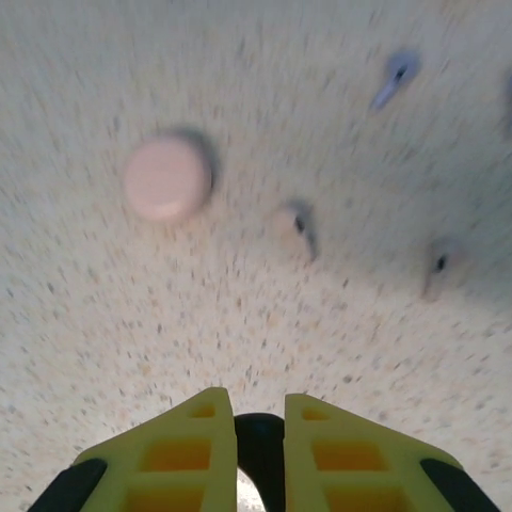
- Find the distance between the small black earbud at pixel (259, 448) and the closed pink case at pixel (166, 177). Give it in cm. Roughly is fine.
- ~16 cm
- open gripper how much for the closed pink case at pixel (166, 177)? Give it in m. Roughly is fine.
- ~0.05 m
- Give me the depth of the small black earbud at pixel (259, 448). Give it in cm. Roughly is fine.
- ~9 cm
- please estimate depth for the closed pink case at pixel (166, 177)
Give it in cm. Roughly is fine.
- ~22 cm
